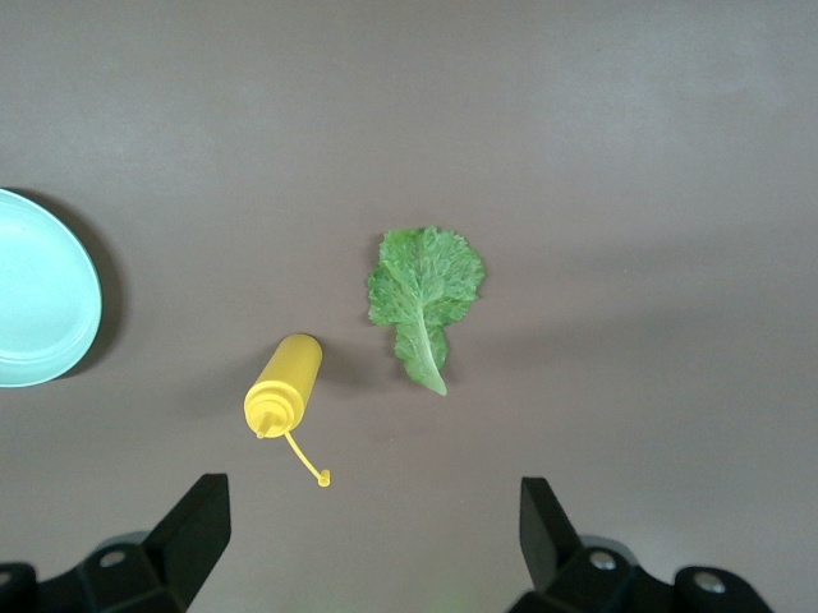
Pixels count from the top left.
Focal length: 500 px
(1) A gripper sweeps horizontally across the image from the right edge to the left edge. Which does it pass first, the yellow squeeze bottle at (276,399) or the green lettuce leaf?
Solution: The green lettuce leaf.
(2) Wedging a spacer between the green lettuce leaf and the yellow squeeze bottle at (276,399), should it be placed just left or right of the yellow squeeze bottle at (276,399) in the image?
Solution: Right.
